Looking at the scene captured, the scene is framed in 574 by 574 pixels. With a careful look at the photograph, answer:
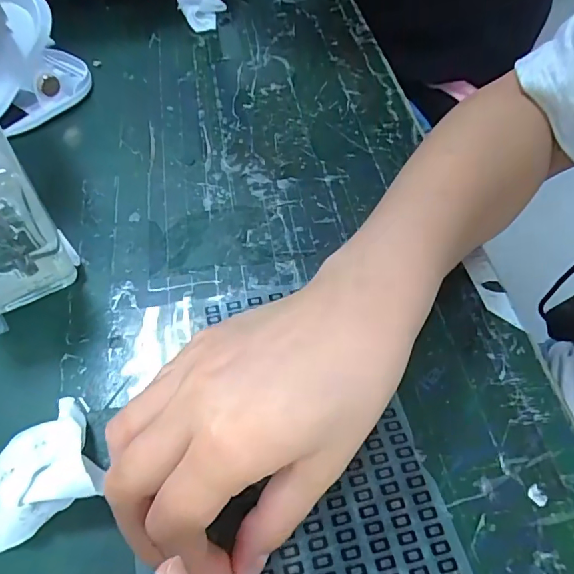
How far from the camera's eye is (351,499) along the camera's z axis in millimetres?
203

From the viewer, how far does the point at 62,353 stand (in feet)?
0.81

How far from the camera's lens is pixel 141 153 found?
1.122ft

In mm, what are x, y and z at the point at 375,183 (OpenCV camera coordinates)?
(60, -69, 324)

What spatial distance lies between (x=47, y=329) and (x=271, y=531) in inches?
6.39

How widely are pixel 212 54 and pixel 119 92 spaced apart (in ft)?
0.29

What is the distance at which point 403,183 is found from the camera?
25.3 centimetres

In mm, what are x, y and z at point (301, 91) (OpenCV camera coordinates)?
(12, -157, 387)

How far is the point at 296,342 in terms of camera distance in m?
0.17

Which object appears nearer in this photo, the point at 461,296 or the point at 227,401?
the point at 227,401

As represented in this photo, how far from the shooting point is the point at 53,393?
0.767ft

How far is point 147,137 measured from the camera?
0.35m

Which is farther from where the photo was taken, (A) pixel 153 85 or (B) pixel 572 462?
(A) pixel 153 85

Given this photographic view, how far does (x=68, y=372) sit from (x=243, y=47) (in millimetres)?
328

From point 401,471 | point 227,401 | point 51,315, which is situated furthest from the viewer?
point 51,315

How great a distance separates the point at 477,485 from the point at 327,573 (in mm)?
76

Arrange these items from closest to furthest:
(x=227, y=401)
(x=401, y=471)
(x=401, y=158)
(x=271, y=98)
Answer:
(x=227, y=401)
(x=401, y=471)
(x=401, y=158)
(x=271, y=98)

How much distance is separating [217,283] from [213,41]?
0.27 metres

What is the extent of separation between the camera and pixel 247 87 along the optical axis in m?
0.39

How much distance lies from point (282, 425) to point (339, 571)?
8.0cm

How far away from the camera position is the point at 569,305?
1.670ft

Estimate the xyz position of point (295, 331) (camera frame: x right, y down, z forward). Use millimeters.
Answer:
(3, 16, 173)

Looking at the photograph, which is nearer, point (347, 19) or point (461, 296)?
point (461, 296)
